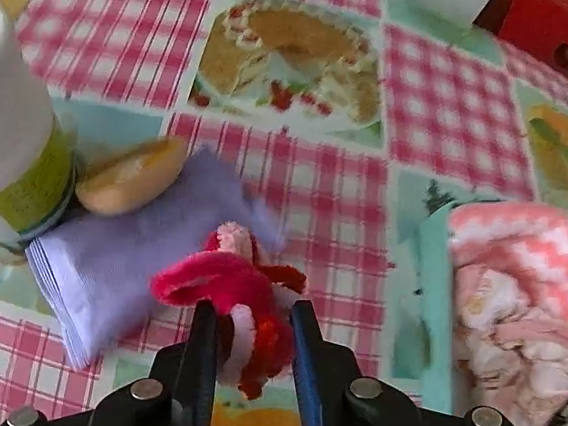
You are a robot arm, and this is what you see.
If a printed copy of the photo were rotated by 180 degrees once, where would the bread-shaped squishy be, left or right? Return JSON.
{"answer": "right"}
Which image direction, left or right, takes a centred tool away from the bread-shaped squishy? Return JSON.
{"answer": "right"}
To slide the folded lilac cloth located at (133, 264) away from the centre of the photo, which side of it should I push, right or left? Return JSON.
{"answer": "right"}
